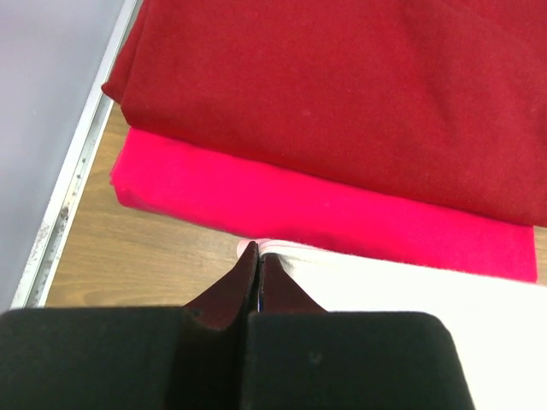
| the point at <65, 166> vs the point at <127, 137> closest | The point at <127, 137> |
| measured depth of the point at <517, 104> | 0.193 m |
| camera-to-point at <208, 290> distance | 0.093 m |
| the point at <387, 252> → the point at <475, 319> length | 0.063 m |
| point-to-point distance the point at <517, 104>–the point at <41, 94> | 0.310 m |
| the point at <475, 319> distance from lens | 0.195 m |
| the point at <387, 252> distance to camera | 0.202 m |
